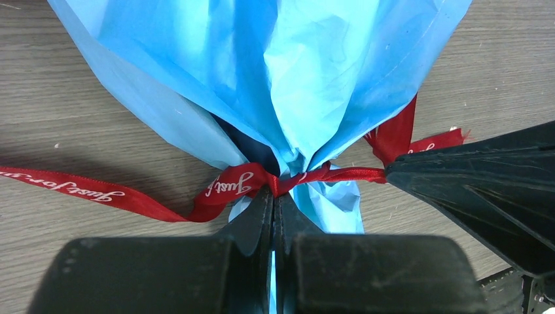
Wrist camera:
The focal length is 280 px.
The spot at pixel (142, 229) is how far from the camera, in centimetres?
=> 18.5
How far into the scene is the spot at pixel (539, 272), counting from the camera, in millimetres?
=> 125
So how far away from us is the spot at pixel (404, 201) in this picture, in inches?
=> 10.5
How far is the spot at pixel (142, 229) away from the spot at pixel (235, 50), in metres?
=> 0.132
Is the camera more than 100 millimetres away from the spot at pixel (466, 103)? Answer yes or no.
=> yes
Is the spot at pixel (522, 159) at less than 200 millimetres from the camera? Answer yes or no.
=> yes
